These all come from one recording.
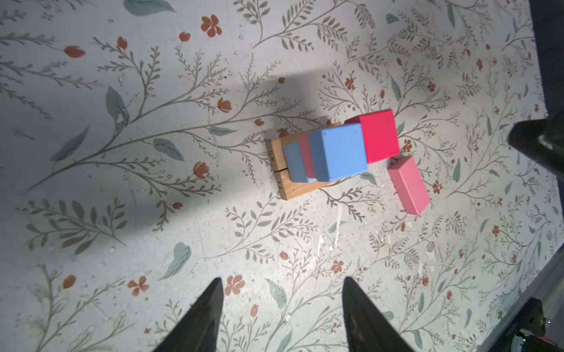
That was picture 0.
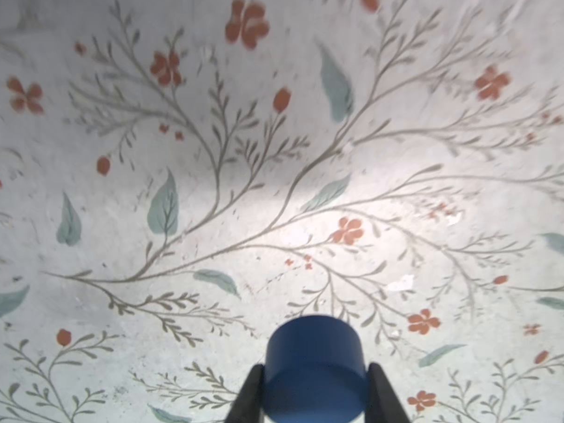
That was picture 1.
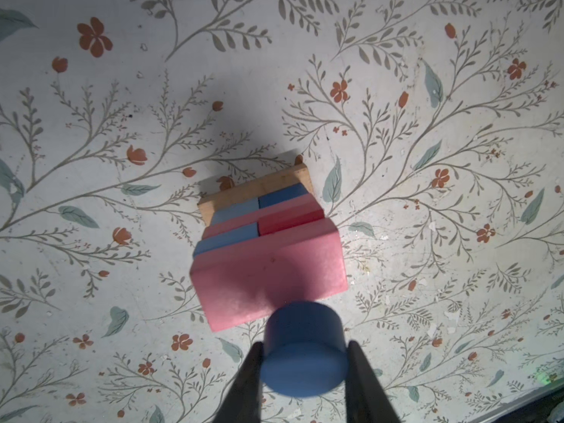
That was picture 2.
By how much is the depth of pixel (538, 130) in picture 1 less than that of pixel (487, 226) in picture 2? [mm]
86 mm.
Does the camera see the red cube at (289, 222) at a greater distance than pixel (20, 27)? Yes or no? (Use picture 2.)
No.
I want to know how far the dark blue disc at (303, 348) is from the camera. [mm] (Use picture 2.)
80 mm.
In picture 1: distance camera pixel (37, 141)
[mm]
145 mm.
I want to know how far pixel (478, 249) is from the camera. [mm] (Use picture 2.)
225 mm.
